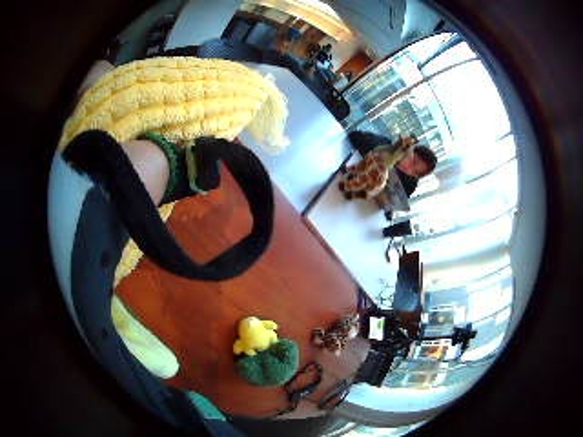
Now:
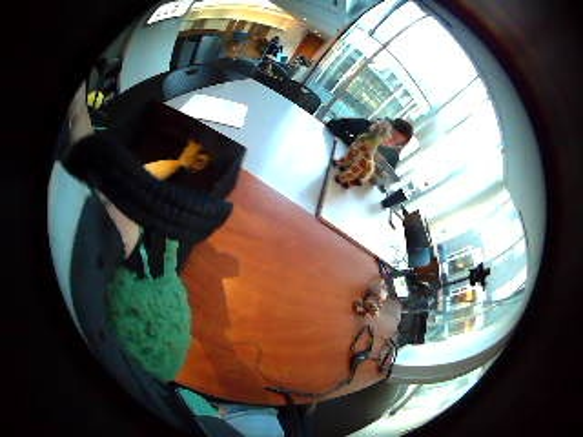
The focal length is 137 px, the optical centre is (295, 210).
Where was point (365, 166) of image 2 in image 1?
[376, 178]
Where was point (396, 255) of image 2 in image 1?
[382, 292]
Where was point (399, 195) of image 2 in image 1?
[404, 227]
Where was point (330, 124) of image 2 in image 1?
[353, 136]
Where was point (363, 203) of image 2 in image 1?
[363, 224]
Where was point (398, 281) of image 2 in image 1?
[375, 321]
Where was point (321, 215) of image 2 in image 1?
[309, 218]
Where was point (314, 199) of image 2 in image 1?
[307, 198]
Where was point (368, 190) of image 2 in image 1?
[373, 212]
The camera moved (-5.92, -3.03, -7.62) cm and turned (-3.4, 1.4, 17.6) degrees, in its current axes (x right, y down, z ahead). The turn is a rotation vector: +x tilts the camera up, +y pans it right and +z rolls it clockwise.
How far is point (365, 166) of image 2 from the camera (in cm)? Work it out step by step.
Same point in image 1: (376, 178)
Lens distortion: too large to triangulate
Depth by eye: about 47.9 cm
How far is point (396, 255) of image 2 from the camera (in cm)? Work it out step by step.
Same point in image 1: (382, 292)
Lens distortion: too large to triangulate
Depth by eye: about 63.1 cm
